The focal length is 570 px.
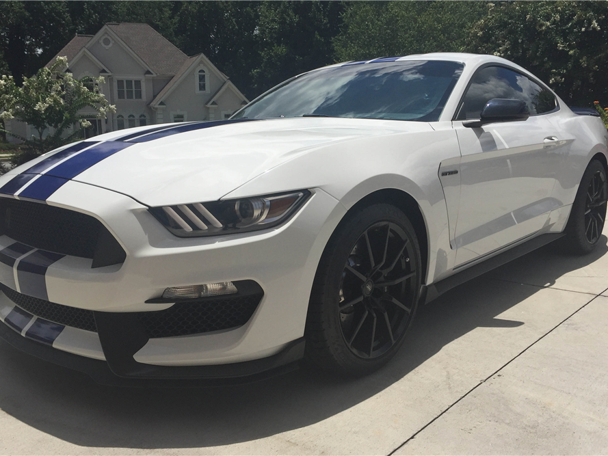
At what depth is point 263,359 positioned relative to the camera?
220 cm

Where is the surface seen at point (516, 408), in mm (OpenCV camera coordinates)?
(874, 745, 2357)

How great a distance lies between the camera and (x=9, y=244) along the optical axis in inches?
95.7

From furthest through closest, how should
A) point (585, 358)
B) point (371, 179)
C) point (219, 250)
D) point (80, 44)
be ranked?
point (80, 44), point (585, 358), point (371, 179), point (219, 250)

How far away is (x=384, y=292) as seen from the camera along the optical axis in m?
2.59

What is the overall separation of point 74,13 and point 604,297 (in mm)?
51007

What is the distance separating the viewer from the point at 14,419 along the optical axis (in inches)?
88.3

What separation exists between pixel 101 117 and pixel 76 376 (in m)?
24.9

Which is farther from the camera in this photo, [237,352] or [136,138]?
[136,138]

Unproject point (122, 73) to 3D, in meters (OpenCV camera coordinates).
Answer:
(-11.38, -9.67, 35.36)

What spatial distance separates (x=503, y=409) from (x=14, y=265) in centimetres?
208

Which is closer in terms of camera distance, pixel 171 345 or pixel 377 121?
pixel 171 345

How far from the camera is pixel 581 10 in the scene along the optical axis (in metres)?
11.8

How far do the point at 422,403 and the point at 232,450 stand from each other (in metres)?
0.82

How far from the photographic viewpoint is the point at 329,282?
2.26 m

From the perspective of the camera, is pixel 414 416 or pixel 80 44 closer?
pixel 414 416

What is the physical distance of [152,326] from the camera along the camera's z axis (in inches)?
83.0

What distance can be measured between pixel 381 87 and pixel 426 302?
1344mm

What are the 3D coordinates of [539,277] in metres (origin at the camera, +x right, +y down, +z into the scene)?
(1.75, 0.36, 4.23)

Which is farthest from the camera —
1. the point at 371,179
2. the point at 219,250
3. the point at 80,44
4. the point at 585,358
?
the point at 80,44

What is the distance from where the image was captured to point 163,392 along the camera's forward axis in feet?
8.20

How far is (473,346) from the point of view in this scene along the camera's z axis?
297cm

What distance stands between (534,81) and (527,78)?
0.11 m
